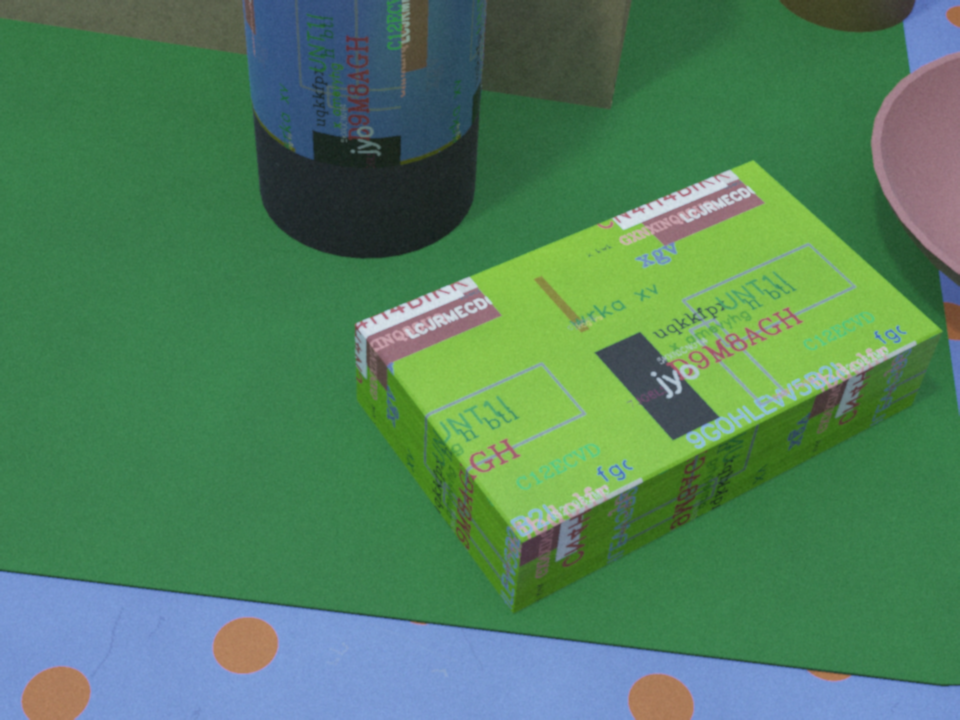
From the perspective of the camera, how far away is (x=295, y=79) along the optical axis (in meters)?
0.440

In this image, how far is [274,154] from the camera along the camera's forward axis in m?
0.472

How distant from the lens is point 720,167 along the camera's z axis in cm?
52.9

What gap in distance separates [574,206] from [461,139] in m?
0.058

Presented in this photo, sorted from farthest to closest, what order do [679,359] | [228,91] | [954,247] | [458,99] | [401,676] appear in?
[228,91], [954,247], [458,99], [679,359], [401,676]

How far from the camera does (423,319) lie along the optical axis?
42.2cm

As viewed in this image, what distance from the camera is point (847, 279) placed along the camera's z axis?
0.442 meters

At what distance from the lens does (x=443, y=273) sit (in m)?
0.486

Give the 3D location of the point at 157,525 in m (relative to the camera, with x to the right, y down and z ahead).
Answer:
(-0.092, 0.047, 0.413)

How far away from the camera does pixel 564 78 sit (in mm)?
542

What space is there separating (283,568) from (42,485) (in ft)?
0.251

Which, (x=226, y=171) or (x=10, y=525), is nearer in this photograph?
(x=10, y=525)

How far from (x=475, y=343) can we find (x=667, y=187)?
0.448 feet

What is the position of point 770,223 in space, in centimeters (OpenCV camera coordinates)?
(9.1, -4.3, 45.7)

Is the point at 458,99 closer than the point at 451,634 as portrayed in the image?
No

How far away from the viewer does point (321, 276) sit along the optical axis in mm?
482

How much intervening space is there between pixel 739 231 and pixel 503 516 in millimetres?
134
